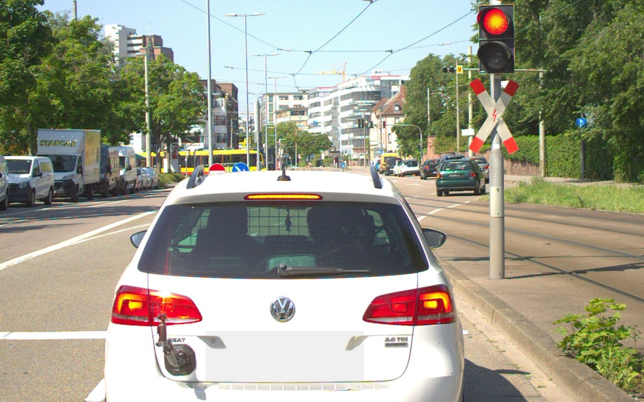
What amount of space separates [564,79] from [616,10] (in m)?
6.81

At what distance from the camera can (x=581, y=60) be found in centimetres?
5441

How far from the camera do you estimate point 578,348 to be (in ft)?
31.3

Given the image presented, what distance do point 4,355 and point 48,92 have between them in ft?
189

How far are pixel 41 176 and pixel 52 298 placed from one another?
122 ft

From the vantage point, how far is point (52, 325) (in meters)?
12.8

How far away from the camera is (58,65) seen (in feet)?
212

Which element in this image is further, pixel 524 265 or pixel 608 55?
pixel 608 55

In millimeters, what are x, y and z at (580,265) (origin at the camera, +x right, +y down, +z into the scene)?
(3279, 817, 17740)

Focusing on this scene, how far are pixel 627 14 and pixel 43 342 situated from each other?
48.5 m

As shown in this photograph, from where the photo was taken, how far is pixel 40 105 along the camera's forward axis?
213ft

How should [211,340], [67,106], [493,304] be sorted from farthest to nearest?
1. [67,106]
2. [493,304]
3. [211,340]

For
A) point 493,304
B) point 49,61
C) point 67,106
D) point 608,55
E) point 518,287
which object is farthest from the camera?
point 67,106

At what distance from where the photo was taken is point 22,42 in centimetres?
5733

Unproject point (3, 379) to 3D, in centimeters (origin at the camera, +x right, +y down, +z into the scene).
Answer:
(-221, 124, 973)

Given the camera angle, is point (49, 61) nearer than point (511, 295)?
No

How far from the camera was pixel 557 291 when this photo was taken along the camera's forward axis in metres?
14.3

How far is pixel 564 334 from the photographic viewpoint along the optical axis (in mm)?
10975

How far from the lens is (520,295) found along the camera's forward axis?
1385cm

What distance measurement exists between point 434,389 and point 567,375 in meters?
3.32

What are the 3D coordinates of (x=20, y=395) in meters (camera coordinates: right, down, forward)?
(-1.96, 1.26, 9.11)

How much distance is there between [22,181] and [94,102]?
25402 mm
